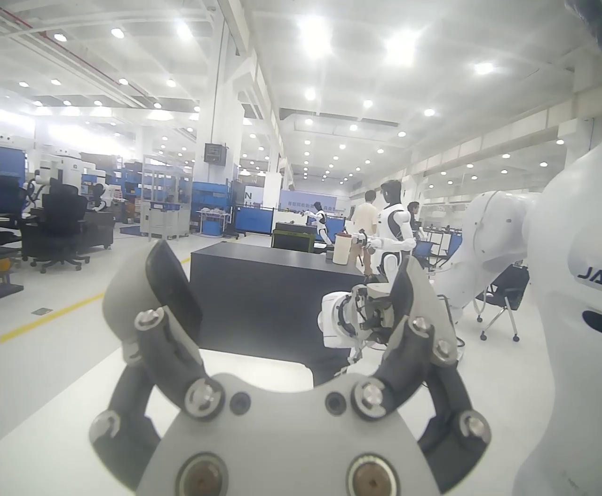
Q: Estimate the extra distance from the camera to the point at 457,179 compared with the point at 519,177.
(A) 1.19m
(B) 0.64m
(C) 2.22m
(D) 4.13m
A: A
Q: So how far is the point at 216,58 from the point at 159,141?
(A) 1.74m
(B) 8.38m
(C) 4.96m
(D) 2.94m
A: D
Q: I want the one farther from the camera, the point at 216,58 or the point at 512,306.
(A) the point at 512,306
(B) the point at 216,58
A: B
